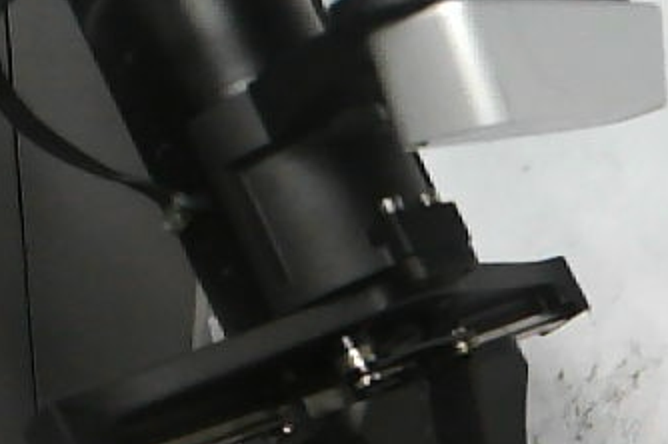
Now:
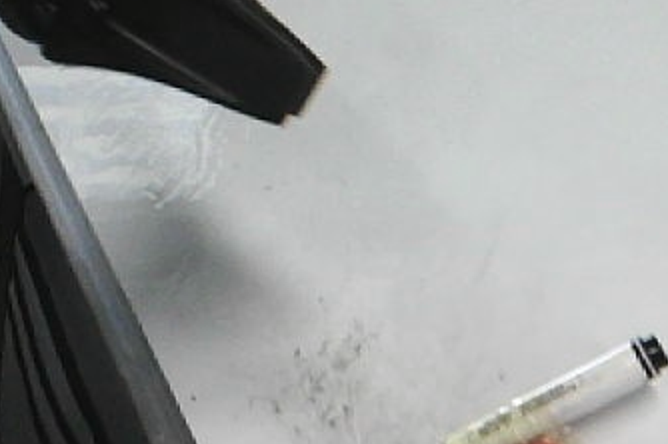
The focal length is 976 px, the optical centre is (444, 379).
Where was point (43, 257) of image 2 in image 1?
hidden
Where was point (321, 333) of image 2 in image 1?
[589, 353]
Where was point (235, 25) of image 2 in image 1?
moved
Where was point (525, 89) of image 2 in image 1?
out of view
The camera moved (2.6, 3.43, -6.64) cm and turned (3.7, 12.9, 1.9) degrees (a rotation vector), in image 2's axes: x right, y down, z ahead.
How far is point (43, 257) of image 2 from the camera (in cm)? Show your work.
Same point in image 1: hidden, so can't triangulate
Depth ≈ 71.5 cm
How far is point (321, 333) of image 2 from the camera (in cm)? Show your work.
Same point in image 1: (589, 353)
Lens distortion: small
Without the rotation = (589, 353) rotated by (-3.7, -12.9, -1.9) degrees = (368, 415)
Disparity in y = 415 - 333 = 82 px
Pixels from centre = 415 - 379 = 36 px
Depth = (focal length × move down - pixels from centre × move ahead) / disparity = (976 × 3.43 - 36 × (-6.64)) / 82 = (3347.68 - (-239.04)) / 82 = 3586.72 / 82 = 43.7 cm
